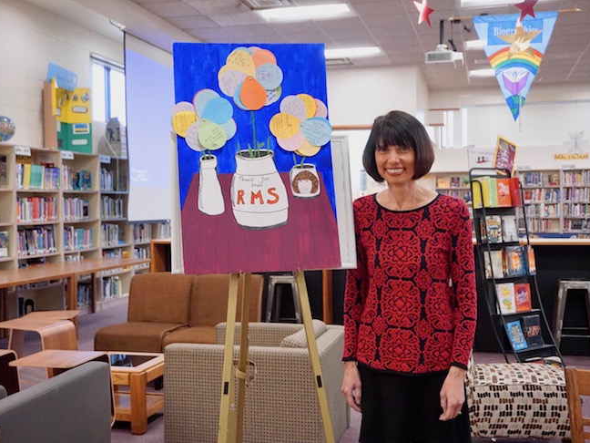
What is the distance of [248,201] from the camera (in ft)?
7.13

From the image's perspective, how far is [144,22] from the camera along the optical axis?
7.52 metres

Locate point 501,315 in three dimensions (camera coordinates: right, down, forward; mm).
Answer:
(1497, 684, 4563)

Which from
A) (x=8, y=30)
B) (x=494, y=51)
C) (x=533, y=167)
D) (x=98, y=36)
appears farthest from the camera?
(x=533, y=167)

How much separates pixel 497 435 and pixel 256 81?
222 centimetres

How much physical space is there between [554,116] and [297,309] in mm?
9548

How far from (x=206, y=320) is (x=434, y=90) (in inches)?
390

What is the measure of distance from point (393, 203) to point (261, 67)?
0.75m

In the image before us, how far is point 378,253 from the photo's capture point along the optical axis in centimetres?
177

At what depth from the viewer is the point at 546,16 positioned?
5891 millimetres

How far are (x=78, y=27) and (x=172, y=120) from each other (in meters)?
7.23

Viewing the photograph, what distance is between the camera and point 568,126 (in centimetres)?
1301

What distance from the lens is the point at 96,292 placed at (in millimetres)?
8458

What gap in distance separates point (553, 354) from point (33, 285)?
5814 millimetres

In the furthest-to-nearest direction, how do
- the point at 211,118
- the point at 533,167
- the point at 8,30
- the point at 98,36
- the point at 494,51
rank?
the point at 533,167
the point at 98,36
the point at 8,30
the point at 494,51
the point at 211,118

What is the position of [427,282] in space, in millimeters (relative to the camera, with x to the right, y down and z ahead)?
(362, 165, 1718)

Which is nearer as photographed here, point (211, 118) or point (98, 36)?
point (211, 118)

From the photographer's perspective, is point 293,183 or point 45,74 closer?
point 293,183

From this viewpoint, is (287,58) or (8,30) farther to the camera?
(8,30)

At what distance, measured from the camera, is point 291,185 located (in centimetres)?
218

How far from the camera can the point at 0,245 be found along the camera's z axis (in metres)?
6.86

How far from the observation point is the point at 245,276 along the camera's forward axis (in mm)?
2255

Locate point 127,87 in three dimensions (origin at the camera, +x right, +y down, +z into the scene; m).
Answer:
(-2.06, -1.64, 7.81)
